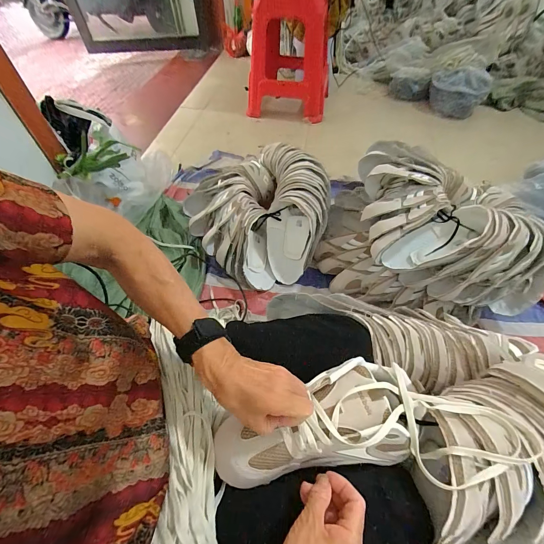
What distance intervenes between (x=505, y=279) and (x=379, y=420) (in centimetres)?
52.2

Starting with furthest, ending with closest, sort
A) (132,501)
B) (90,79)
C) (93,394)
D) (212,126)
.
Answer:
(90,79), (212,126), (132,501), (93,394)

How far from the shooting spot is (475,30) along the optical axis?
5.915 ft

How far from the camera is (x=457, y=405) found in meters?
0.344

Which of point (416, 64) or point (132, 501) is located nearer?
point (132, 501)

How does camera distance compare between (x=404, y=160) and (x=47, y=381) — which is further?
(x=404, y=160)

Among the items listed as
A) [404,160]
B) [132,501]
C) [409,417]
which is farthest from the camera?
[404,160]

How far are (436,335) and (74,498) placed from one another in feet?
1.783

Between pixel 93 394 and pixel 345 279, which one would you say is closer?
pixel 93 394

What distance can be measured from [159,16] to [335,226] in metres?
2.043

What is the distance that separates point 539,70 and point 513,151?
0.475 metres

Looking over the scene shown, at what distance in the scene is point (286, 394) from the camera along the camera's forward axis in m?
0.291

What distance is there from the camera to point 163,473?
0.939ft

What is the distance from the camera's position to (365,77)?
1692mm

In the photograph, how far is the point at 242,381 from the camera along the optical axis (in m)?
0.297

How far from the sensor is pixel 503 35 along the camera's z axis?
1.477m

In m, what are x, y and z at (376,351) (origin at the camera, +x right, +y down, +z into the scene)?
(0.175, 0.133, 0.479)

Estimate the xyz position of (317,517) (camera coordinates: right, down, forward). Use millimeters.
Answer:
(42, 229, 268)

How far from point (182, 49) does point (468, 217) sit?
2.177m

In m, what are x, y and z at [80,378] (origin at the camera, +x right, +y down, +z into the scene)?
(-0.153, 0.085, 0.230)

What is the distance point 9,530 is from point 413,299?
0.759 m

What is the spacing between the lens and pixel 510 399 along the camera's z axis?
364 mm

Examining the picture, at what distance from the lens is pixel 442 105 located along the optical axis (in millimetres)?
1455
